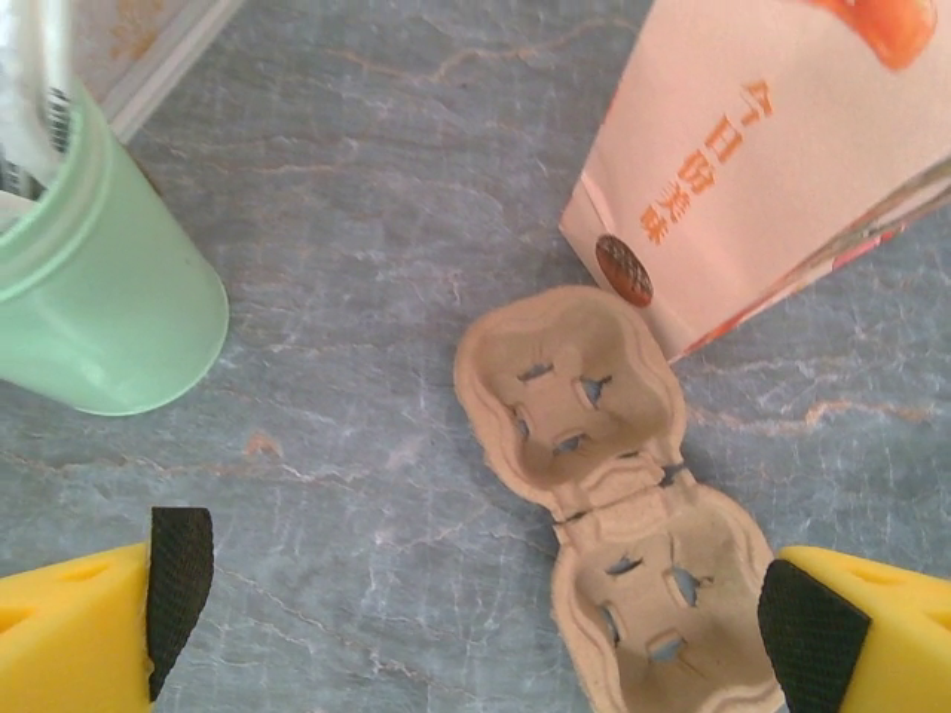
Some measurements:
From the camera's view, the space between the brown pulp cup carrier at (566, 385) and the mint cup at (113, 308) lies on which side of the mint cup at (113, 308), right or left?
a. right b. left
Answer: a
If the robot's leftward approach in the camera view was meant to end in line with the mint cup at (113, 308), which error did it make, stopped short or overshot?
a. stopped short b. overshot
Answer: a
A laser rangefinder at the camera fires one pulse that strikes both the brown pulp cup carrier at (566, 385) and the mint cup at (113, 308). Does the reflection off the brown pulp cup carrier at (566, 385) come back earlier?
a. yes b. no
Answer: b
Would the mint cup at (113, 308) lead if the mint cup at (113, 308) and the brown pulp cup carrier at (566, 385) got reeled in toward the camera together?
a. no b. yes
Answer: b
